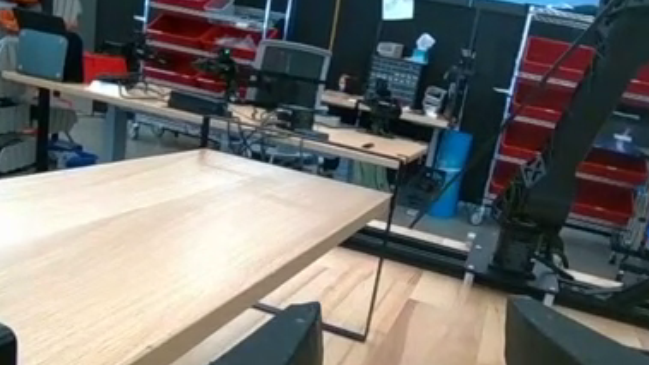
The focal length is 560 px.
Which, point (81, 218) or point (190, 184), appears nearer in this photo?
point (81, 218)

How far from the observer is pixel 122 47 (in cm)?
284.6

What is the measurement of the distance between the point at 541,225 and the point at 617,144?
3.888 m

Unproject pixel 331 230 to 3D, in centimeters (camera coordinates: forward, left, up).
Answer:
(36.1, -0.5, -3.2)

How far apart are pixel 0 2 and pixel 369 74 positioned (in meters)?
2.904

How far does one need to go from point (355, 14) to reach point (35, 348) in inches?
191.57

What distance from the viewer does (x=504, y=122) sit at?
164.13 inches

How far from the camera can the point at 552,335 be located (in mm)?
81

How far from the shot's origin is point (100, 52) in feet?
9.126

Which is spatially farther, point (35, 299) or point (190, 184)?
point (190, 184)

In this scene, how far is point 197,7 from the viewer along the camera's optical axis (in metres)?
4.811

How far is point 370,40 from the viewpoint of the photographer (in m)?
4.782

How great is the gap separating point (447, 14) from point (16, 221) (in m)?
4.634

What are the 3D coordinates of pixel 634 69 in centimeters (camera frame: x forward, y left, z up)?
(56.3, -32.4, 11.8)

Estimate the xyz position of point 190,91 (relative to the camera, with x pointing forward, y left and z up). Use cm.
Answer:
(233.0, 53.5, 36.3)

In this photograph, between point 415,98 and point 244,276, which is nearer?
point 244,276

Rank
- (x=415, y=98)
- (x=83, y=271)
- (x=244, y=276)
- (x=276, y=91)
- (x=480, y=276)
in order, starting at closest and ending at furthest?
(x=83, y=271) → (x=244, y=276) → (x=480, y=276) → (x=276, y=91) → (x=415, y=98)

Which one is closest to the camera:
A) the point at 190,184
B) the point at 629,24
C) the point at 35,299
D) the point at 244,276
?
the point at 35,299

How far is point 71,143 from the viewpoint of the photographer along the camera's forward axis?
3.157 m

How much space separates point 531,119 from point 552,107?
6.91 inches

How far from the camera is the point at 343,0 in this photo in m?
4.818

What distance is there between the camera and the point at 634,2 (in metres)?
0.519
